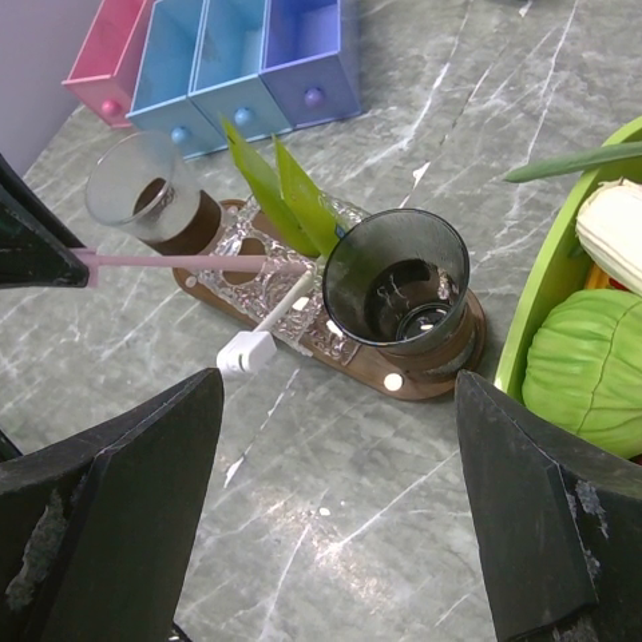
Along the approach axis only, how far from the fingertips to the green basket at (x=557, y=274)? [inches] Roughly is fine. About 6 in.
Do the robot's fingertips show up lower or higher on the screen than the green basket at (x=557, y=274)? Lower.
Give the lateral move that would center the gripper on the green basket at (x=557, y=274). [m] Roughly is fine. 0.13 m right.
